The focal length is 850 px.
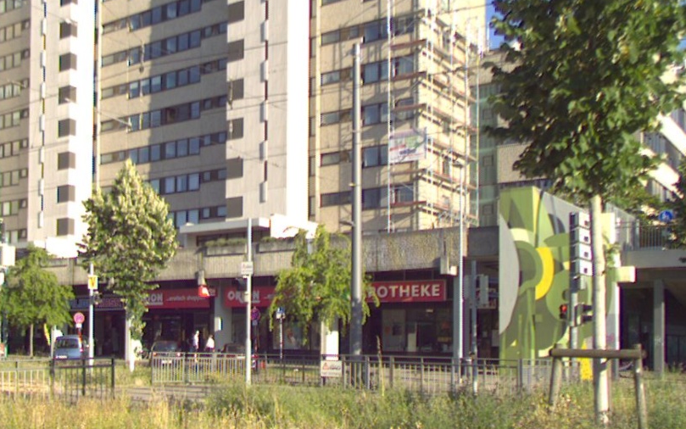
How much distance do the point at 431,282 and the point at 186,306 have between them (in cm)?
1533

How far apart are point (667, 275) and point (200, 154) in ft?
122

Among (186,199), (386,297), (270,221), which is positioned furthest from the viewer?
(186,199)

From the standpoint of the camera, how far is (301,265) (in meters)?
44.7

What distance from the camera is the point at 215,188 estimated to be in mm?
64327

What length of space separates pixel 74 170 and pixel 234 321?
24060 millimetres

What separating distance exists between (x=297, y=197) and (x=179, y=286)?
10.1 metres

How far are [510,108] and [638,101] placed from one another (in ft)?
4.88

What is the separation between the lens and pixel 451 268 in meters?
40.7

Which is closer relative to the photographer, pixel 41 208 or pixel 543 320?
pixel 543 320

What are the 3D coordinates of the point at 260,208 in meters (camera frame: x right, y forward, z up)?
(-5.74, 59.08, 0.38)

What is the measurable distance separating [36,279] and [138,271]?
77.2 ft

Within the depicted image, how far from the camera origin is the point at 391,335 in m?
50.5

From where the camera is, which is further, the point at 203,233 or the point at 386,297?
the point at 203,233

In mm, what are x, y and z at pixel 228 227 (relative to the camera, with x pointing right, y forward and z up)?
(-7453, 54925, -786)

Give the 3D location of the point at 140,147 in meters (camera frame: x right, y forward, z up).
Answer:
(-16.66, 68.75, 5.44)

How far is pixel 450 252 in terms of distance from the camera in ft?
134

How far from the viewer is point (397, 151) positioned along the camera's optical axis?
184 ft

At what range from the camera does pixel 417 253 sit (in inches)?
1638

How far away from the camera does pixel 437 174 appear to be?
5932 centimetres

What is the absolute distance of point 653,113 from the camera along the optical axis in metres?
8.11

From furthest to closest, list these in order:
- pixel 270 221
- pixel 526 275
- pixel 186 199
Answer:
pixel 186 199 → pixel 270 221 → pixel 526 275
